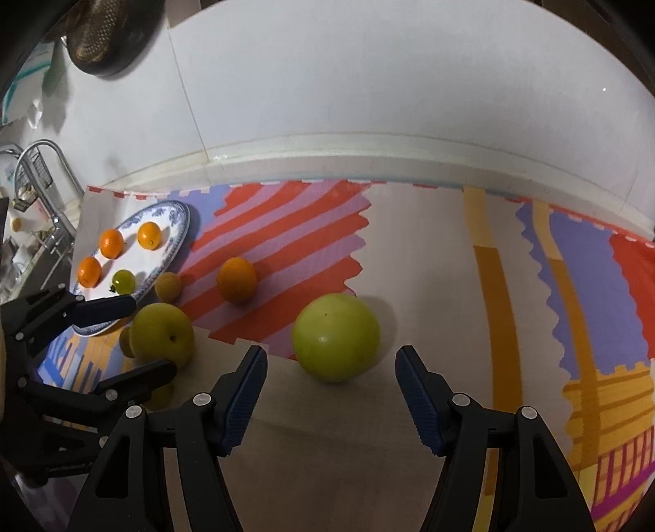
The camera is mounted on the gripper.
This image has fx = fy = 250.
Operator: What would you say the width of the large green apple at (335,335) is? In cm, please.
Robot: I'd say 4.6 centimetres.
Operator: What's the depth to the plate? In cm, please.
Robot: The camera is 27.0 centimetres from the plate.
